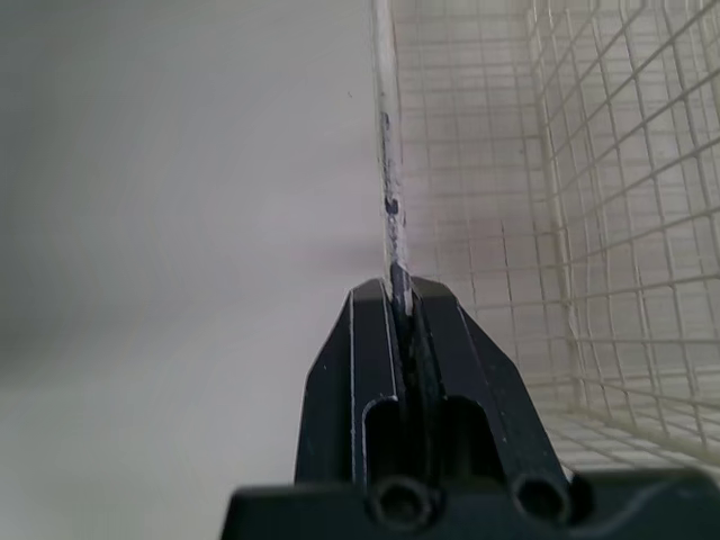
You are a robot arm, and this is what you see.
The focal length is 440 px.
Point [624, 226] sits 0.190 metres from the camera.
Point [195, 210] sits 0.189 metres from the camera.
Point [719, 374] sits 0.175 metres from the camera.
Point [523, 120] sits 0.199 metres from the camera.
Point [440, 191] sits 0.193 metres from the camera.
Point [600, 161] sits 0.195 metres from the camera.
